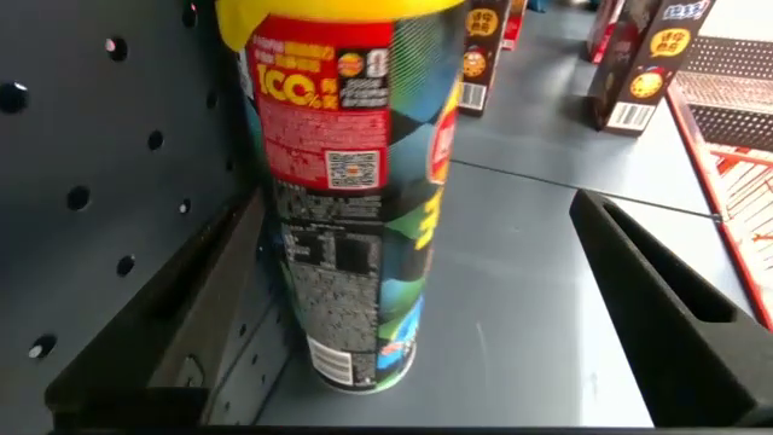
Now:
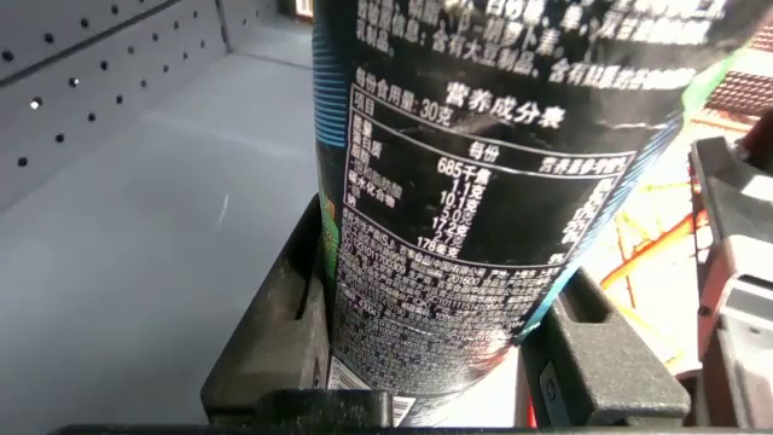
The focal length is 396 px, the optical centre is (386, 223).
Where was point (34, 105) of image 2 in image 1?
hidden
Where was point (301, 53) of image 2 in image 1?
[485, 155]
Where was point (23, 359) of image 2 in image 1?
out of view
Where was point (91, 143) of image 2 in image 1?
hidden
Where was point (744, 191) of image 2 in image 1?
out of view
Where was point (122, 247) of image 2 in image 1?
[430, 403]
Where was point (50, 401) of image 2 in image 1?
out of view
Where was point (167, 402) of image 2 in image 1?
out of view
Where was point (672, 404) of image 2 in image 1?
out of view
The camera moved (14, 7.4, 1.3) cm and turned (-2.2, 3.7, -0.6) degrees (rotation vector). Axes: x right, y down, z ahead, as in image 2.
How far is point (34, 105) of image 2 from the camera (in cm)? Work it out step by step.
Match in image 1: hidden, so can't triangulate
Depth ≈ 21.8 cm
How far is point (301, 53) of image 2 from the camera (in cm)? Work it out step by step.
Match in image 1: (485, 155)
Lens distortion: small
Without the rotation = (485, 155) rotated by (2.2, -3.7, 0.6) degrees = (460, 141)
Disparity in x = 460 - 301 = 159 px
Pixels from centre = 460 - 386 = 74 px
Depth = (focal length × move right - pixels from centre × move ahead) / disparity = (396 × 14 - 74 × 1.3) / 159 = (5544 - 96.2) / 159 = 5447.8 / 159 = 34.3 cm
